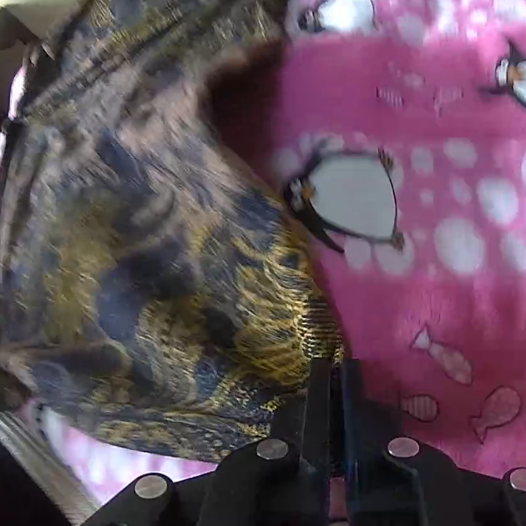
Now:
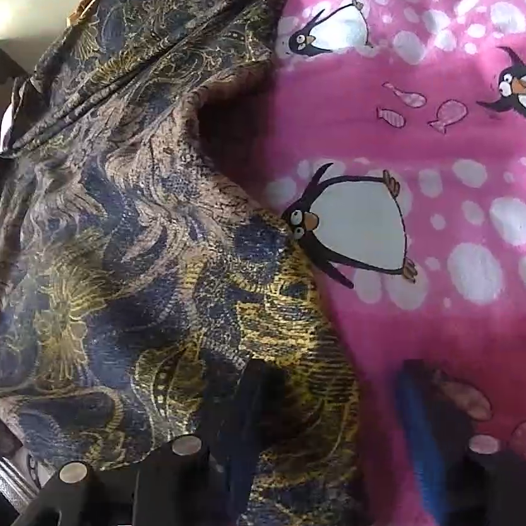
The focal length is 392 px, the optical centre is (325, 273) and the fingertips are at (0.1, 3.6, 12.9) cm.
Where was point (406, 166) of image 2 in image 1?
[401, 143]
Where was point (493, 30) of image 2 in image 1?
[495, 17]
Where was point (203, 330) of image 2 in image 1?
[206, 289]
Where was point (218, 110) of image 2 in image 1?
[226, 83]
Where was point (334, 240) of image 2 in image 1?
[329, 210]
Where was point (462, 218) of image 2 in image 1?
[450, 195]
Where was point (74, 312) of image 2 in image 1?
[84, 270]
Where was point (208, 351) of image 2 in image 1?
[209, 308]
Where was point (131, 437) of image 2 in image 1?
[135, 383]
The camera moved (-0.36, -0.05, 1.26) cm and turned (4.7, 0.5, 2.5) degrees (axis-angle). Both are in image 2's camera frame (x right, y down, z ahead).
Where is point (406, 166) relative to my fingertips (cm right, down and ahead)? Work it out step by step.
Same point in image 1: (401, 143)
Lens distortion: small
Without the rotation = (401, 143) rotated by (-4.7, -0.5, -2.5) degrees = (391, 175)
Disparity in x = 391 - 406 = -15 px
Pixels from centre = 391 - 325 = 66 px
Depth = (focal length * move right - pixels from centre * move ahead) / disparity = (392 * (-0.36) - 66 * 1.26) / (-15) = (-141.12 - 83.16) / (-15) = -224.28 / (-15) = 15.0 cm
Right of the camera ≈ 3.2 cm
Down from the camera ≈ -4.2 cm
From the fingertips = (right, down, depth) - fingertips = (3.2, -4.2, 15.0) - (0.1, 3.6, 12.9) = (3.1, -7.8, 2.1) cm
Between the fingers? no
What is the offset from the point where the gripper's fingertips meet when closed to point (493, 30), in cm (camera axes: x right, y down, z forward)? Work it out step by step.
Same point in image 1: (495, 17)
Lens distortion: too large to triangulate
Depth ≈ 16.0 cm
Right of the camera ≈ 8.7 cm
Down from the camera ≈ -12.5 cm
From the fingertips = (right, down, depth) - fingertips = (8.7, -12.5, 16.0) - (0.1, 3.6, 12.9) = (8.6, -16.1, 3.1) cm
Between the fingers? no
